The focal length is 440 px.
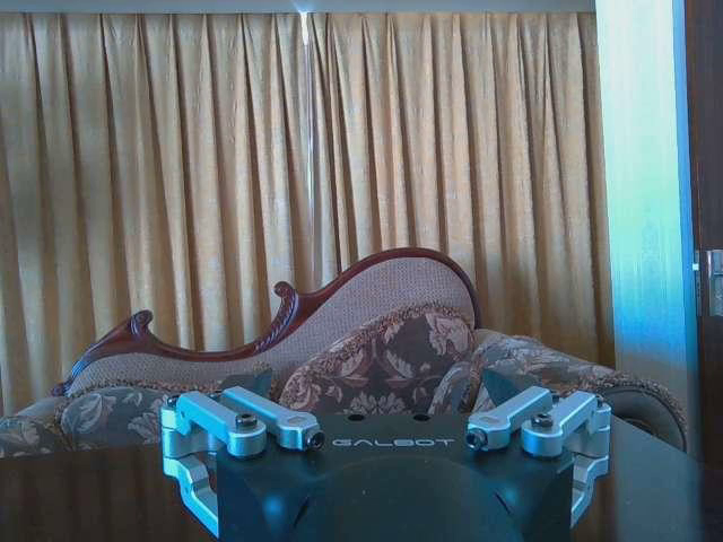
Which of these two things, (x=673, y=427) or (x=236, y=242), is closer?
(x=673, y=427)

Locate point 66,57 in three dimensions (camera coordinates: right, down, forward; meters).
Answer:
(-1.449, -1.082, 2.185)

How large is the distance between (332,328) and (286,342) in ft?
0.661

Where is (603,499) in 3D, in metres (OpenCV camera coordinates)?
(0.236, 0.217, 0.419)

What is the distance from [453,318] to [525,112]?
1510 millimetres

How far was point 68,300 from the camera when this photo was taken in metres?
2.230

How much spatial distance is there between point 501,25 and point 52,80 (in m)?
2.382

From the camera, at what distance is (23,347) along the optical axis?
218.8 centimetres

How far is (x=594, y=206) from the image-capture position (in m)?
2.495

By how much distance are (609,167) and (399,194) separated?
1.019 m

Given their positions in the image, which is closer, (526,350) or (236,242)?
(526,350)

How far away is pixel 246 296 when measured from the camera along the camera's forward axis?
2.310 m

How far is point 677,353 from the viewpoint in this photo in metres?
1.729

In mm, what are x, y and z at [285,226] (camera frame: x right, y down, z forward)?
(-370, -245, 2292)

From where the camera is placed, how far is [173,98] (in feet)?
7.364

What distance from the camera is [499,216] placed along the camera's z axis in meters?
2.478

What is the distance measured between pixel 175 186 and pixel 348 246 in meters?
0.940

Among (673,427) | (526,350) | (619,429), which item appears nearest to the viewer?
(619,429)

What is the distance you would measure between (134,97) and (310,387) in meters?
1.761

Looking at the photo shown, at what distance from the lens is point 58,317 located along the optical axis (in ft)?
7.314

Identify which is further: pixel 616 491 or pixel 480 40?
pixel 480 40

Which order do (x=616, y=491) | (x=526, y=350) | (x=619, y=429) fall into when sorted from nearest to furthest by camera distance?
(x=616, y=491), (x=619, y=429), (x=526, y=350)

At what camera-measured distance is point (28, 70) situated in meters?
2.167
